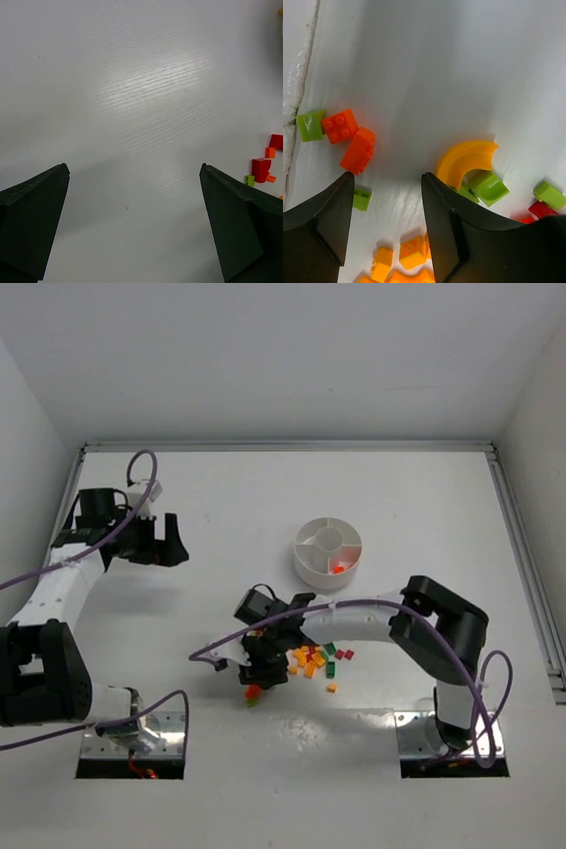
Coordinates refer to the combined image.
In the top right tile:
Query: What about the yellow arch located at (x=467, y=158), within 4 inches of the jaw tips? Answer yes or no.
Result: yes
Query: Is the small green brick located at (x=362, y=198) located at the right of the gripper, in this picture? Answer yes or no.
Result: no
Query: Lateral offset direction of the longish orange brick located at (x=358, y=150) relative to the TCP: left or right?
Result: left
